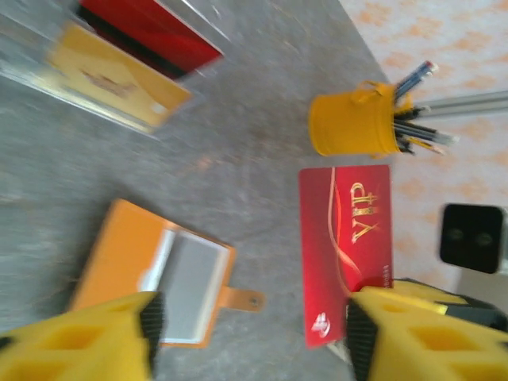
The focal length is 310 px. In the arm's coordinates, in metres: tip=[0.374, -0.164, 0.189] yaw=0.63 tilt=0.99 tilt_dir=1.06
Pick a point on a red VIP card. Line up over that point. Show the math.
Red VIP card: pixel (345, 238)
Where the gripper would land: (33, 232)
Gap right in the picture ≈ 0.073 m
Gap up in the picture ≈ 0.005 m
Picture right, in the arm's axes = (cos(yaw), sin(yaw)) = (cos(0.63), sin(0.63)) = (0.808, 0.589)
Picture up, in the arm's axes = (-sin(yaw), cos(yaw)) = (-0.589, 0.808)
Move = gap right * picture right + gap up * picture up = 0.073 * (0.808, 0.589) + 0.005 * (-0.589, 0.808) = (0.056, 0.047) m
Goal = tip + move = (0.374, -0.164) + (0.056, 0.047) = (0.430, -0.117) m
Distance to move = sqrt(0.056^2 + 0.047^2) = 0.073 m
Lined up already (within 0.02 m)? 0.073 >= 0.02, so no
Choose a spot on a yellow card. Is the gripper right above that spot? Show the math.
Yellow card: pixel (119, 75)
Where the gripper would land: (33, 232)
Gap right in the picture ≈ 0.044 m
Gap up in the picture ≈ 0.101 m
Picture right, in the arm's axes = (cos(yaw), sin(yaw)) = (cos(0.63), sin(0.63)) = (0.808, 0.589)
Picture up, in the arm's axes = (-sin(yaw), cos(yaw)) = (-0.589, 0.808)
Move = gap right * picture right + gap up * picture up = 0.044 * (0.808, 0.589) + 0.101 * (-0.589, 0.808) = (-0.024, 0.108) m
Goal = tip + move = (0.374, -0.164) + (-0.024, 0.108) = (0.350, -0.056) m
Distance to move = sqrt((-0.024)^2 + 0.108^2) = 0.111 m
Lined up (within 0.02 m)? 0.111 >= 0.02, so no
